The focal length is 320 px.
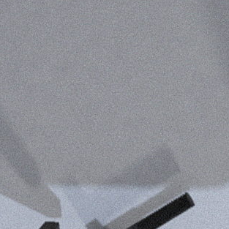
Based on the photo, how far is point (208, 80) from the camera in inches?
4.18

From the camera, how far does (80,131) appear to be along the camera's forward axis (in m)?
0.115

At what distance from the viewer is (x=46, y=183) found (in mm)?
122

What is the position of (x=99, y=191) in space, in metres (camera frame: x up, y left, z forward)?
(-0.029, 0.006, 0.120)

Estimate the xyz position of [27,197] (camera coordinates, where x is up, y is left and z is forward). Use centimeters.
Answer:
(-3.2, 3.4, 12.4)

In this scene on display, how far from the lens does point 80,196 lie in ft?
0.399

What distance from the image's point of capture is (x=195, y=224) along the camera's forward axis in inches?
4.71

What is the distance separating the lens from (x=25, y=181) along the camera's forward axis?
0.122 metres

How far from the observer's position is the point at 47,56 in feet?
0.361

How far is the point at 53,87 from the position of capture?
11.2 centimetres

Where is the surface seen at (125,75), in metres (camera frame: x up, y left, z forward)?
(0.013, -0.004, 0.109)

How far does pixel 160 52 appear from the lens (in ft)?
0.347
